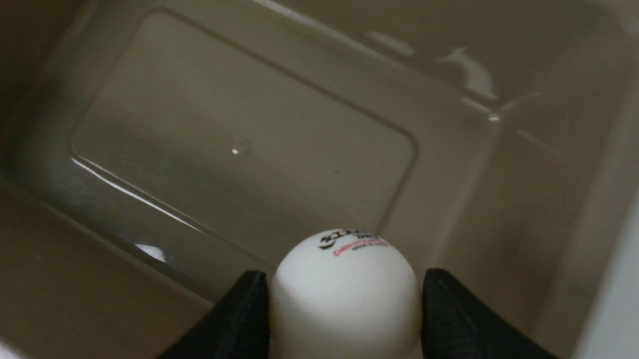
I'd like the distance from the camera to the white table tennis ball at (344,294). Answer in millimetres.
Close to 97 mm.

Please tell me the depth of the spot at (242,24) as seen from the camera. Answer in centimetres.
Looks like 26.5 cm.

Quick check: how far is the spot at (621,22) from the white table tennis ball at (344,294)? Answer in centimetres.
Close to 14.6 cm.

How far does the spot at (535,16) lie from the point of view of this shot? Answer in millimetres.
The camera is 182 mm from the spot at (535,16).

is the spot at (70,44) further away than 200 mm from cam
yes

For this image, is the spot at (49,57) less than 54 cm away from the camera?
yes

